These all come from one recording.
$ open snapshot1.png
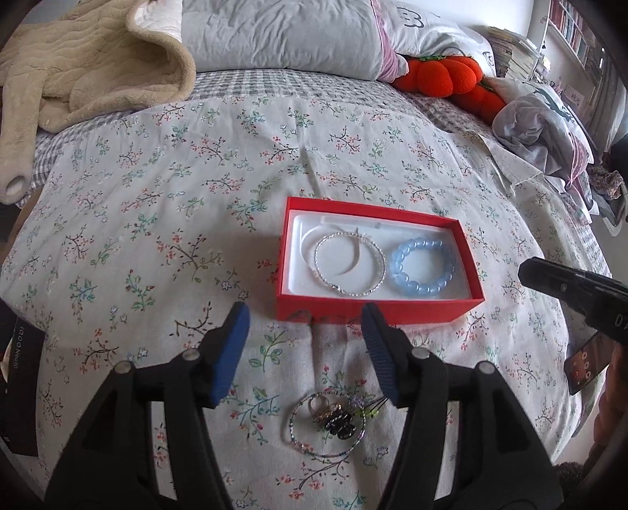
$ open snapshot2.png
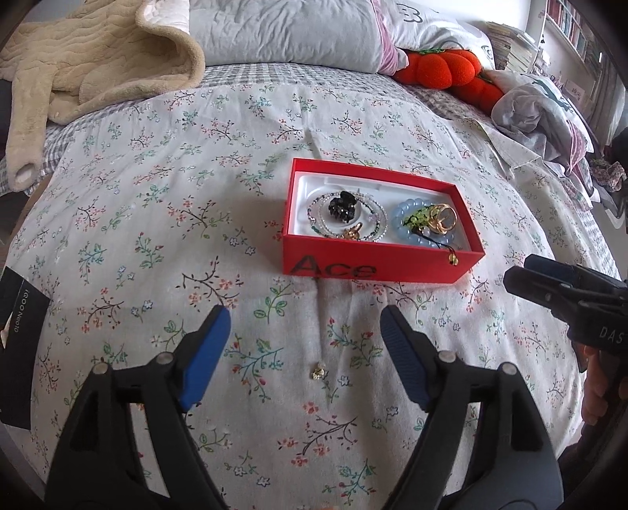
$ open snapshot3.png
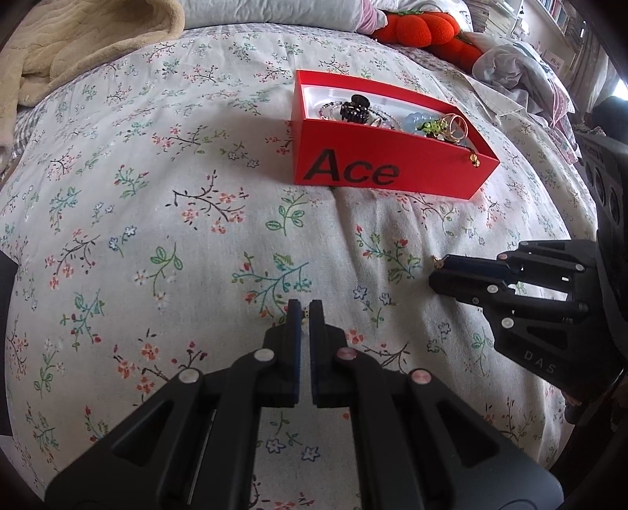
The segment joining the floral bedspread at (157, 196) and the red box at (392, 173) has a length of 174 mm.
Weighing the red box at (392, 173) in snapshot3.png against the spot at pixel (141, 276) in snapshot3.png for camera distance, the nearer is the spot at pixel (141, 276) in snapshot3.png.
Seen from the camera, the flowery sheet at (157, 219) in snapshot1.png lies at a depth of 240 mm.
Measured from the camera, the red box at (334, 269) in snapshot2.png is 197 mm away.
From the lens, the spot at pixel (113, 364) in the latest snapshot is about 92 mm away.
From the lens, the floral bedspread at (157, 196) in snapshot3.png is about 146 mm away.
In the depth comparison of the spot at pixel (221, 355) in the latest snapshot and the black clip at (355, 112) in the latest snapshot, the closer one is the spot at pixel (221, 355) in the latest snapshot.
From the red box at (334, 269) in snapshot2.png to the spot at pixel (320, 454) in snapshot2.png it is 149 mm.
